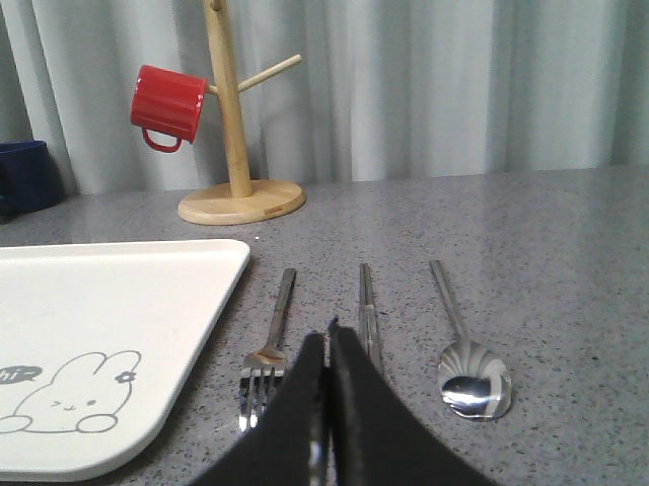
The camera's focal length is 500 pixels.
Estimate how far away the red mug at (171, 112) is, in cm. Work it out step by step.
Actual span: about 6.7 cm
Edge pixels: (132, 103), (198, 118)
Span in the image = sqrt((198 - 132)^2 + (118 - 103)^2) = 68 px
Depth = focal length * actual span / span in the image = 500 * 6.7 / 68 = 49.3 cm
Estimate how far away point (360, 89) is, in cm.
63.0
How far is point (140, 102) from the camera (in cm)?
50.9
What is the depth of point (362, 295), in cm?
36.6
